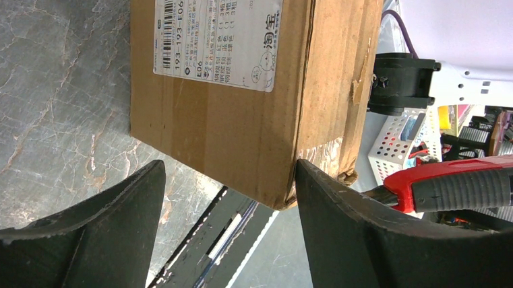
To line the gripper up with the cardboard box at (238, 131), it needs to move 0.005m to the right.
Ignoring sideways offset, the cardboard box is ahead of the fingertips along the gripper's axis by 0.017m.
Relative to the jaws, the side-to-side position of the white label card is 0.005m to the left.
In the pointing direction, the distance still to close between the jaws and the white label card is 0.074m.
